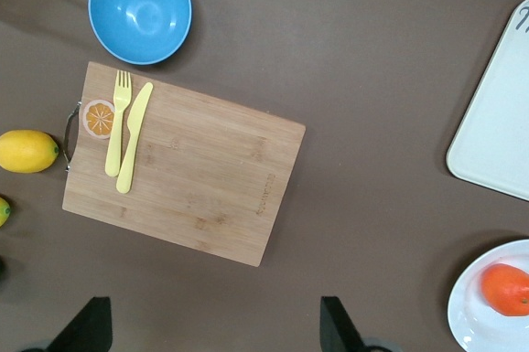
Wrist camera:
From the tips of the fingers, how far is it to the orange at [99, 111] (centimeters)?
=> 44.0
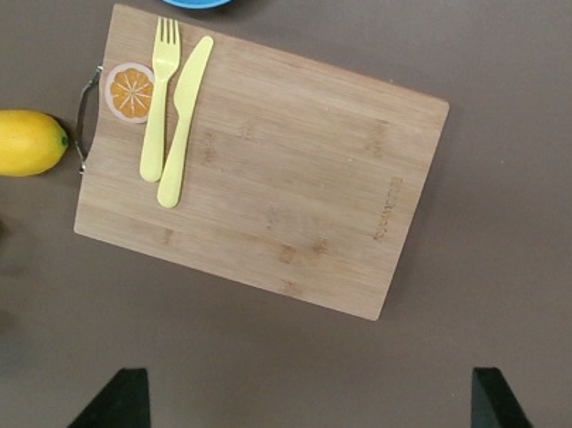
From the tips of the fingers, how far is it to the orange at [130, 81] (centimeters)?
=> 44.0
